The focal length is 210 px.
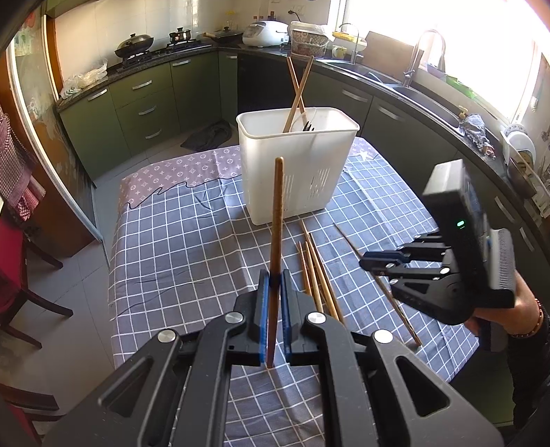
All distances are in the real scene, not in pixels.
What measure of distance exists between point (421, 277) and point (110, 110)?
5.693 ft

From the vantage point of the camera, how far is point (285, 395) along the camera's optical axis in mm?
188

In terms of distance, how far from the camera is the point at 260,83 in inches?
45.72

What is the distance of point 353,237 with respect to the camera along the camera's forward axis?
32.7 cm

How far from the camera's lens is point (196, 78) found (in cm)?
131.0

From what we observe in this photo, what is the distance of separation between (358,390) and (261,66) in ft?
4.665

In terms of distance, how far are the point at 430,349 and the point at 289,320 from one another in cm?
30.4

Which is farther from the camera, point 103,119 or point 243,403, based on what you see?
point 103,119

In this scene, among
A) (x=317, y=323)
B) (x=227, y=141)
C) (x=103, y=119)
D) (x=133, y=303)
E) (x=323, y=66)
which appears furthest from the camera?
(x=227, y=141)

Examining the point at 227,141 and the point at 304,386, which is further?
the point at 227,141

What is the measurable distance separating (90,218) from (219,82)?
1.424m

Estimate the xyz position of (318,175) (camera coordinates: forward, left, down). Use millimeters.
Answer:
(276, -58, -64)

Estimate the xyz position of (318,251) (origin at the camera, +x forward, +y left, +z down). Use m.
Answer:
(0.308, -0.064, 0.040)

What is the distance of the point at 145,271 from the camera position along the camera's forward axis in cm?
26.6

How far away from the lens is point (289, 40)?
1114 mm

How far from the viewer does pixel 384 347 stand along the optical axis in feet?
0.182

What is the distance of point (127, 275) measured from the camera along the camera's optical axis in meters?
0.258

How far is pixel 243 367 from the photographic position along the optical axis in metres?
0.208

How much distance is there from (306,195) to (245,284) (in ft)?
0.495

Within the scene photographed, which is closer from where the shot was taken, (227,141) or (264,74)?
(264,74)

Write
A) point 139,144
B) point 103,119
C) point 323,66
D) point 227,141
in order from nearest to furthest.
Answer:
point 323,66 → point 103,119 → point 139,144 → point 227,141

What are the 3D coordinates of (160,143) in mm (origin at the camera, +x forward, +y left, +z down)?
(1511, 955, -671)
